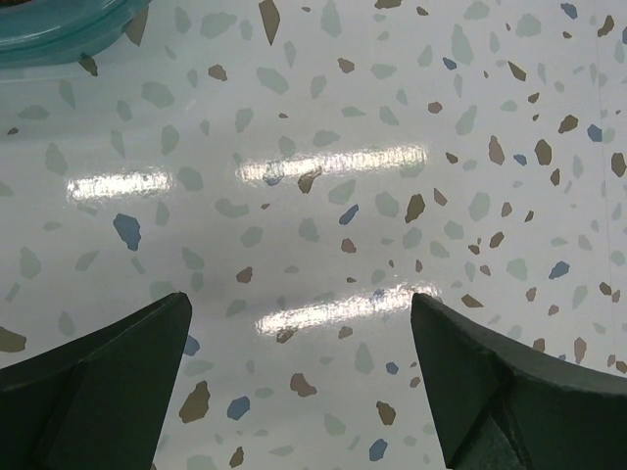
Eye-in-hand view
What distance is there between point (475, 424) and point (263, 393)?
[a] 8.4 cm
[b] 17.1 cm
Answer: b
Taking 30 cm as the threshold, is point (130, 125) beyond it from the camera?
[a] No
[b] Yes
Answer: a
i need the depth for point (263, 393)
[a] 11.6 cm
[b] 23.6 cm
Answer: b
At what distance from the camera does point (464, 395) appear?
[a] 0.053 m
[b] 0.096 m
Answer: b
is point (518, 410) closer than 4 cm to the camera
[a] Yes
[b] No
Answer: b
